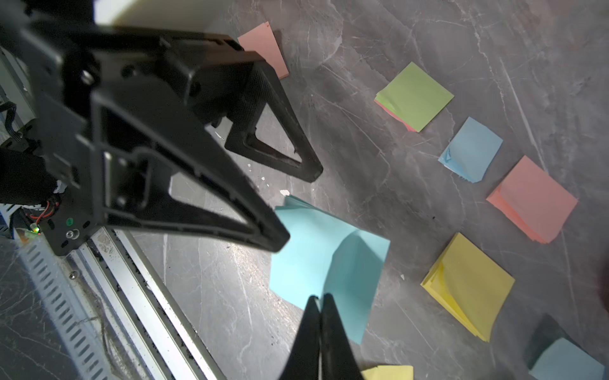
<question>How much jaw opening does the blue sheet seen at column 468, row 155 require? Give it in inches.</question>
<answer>2.1in.</answer>
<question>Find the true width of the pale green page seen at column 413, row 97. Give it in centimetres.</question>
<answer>7.3cm.</answer>
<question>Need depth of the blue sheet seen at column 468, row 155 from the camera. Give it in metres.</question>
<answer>0.266m.</answer>
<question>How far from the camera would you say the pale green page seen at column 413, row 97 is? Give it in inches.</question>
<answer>11.4in.</answer>
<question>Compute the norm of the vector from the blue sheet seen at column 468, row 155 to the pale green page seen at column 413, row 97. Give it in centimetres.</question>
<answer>9.8cm.</answer>
